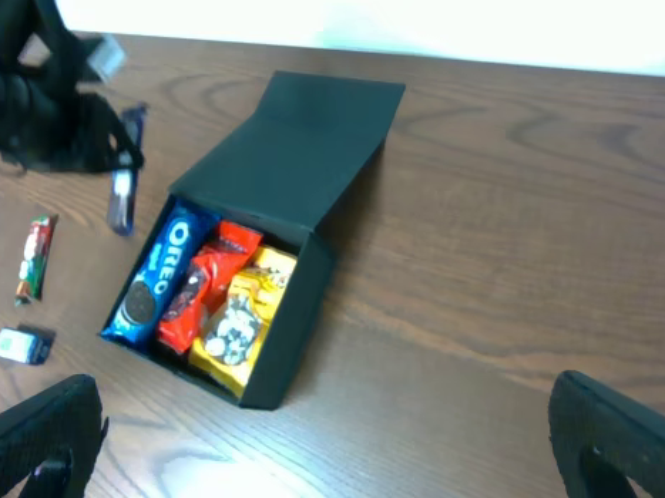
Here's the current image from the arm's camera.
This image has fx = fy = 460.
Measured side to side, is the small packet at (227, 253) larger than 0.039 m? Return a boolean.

true

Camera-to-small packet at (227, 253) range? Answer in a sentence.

Its depth is about 0.520 m.

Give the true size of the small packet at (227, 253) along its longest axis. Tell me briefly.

Approximately 0.151 m.

